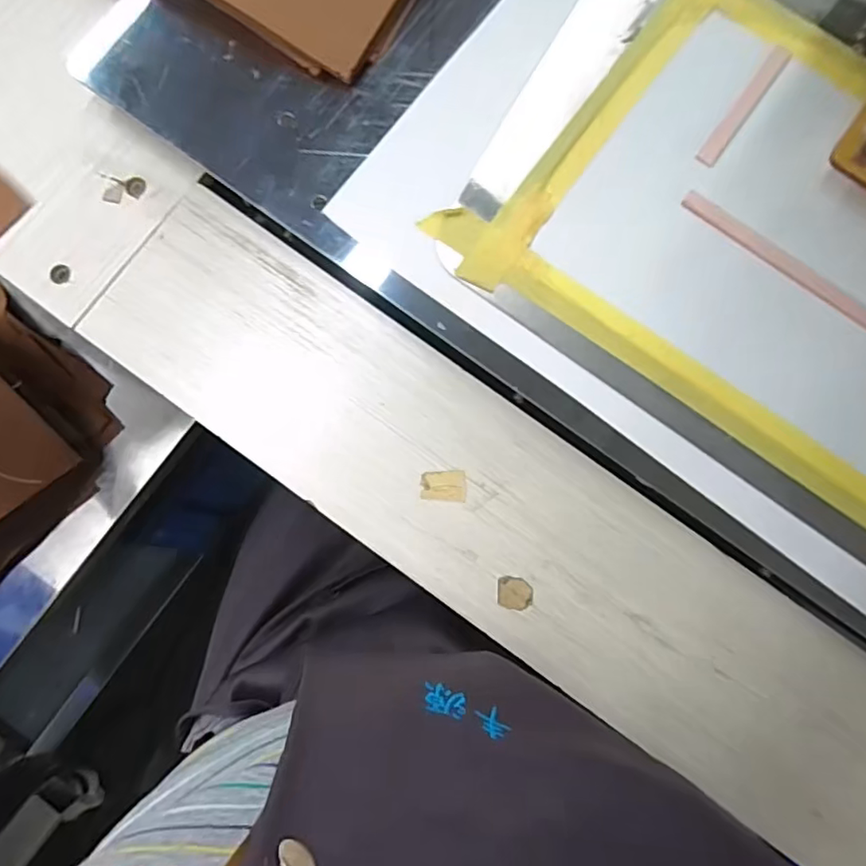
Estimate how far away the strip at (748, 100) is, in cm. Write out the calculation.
Edge pixels: (784, 50), (702, 163)
Real size: about 8.1 cm
Size in pixels = sqrt((784 - 702)^2 + (163 - 50)^2) = 140 px
Focal length: about 560 px
Distance = focal length * real size / size in pixels = 560 * 8.1 / 140 = 32.4 cm
